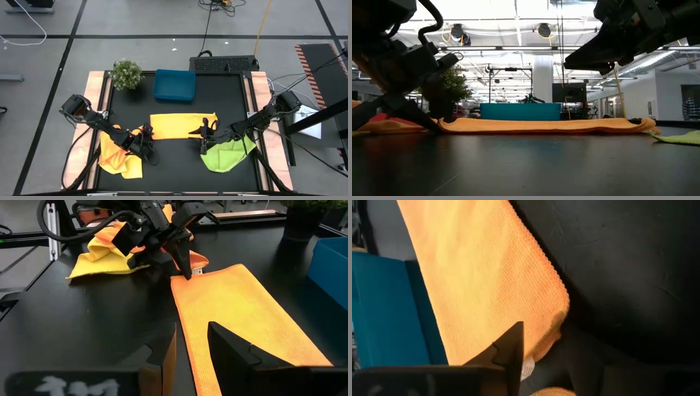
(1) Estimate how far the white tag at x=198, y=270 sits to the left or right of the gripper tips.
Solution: 3.5 cm right
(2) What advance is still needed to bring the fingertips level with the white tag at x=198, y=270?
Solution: about 25.8 cm
